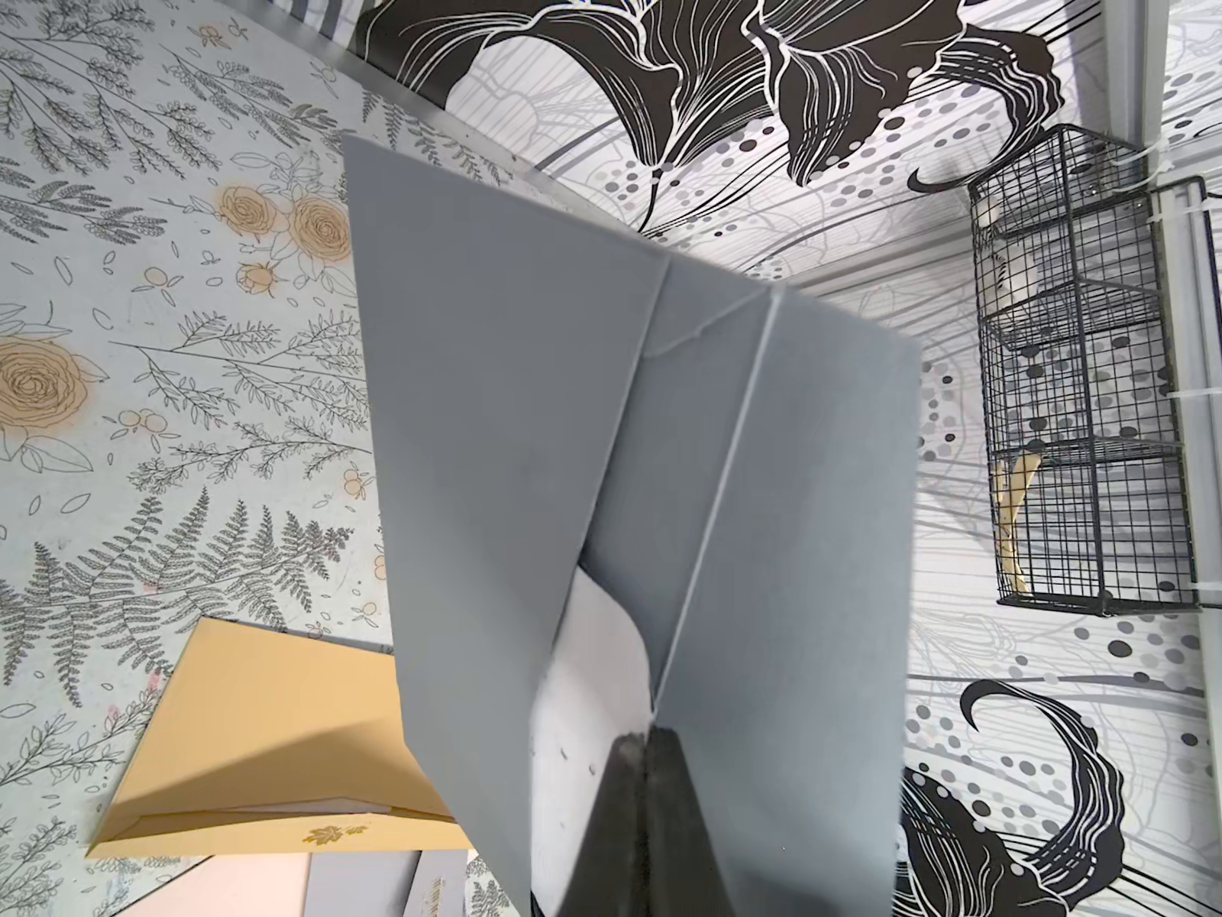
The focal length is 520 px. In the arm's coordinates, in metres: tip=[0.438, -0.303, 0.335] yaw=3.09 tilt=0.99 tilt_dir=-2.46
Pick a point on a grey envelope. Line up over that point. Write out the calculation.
Grey envelope: pixel (531, 414)
Where the gripper would land: (638, 753)
Gap right in the image ~ -0.014 m
Gap up in the image ~ 0.059 m
Image right, in the arm's axes = (cos(yaw), sin(yaw)) = (cos(3.09), sin(3.09)) = (-0.999, 0.052)
Image up, in the arm's axes = (-sin(yaw), cos(yaw)) = (-0.052, -0.999)
Move = gap right * image right + gap up * image up = -0.014 * (-0.999, 0.052) + 0.059 * (-0.052, -0.999) = (0.011, -0.060) m
Target = tip + move = (0.438, -0.303) + (0.011, -0.060) = (0.449, -0.363) m
Length of the move = sqrt(0.011**2 + (-0.060)**2) = 0.061 m
Lined up before moving (within 0.02 m)? 0.061 >= 0.02, so no
